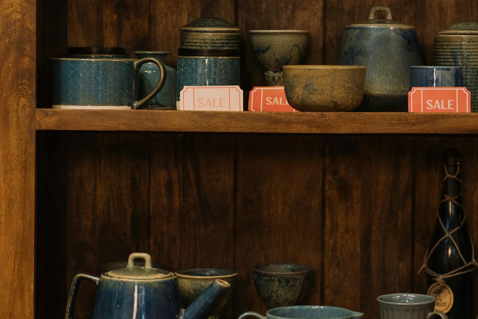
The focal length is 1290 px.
**How far off is the dark glass bottle near (453, 263) from the dark ridged lidded jar near (470, 58)?**
roughly 0.30 m

**Find the depth of the dark ridged lidded jar near (470, 58).**
roughly 1.83 m

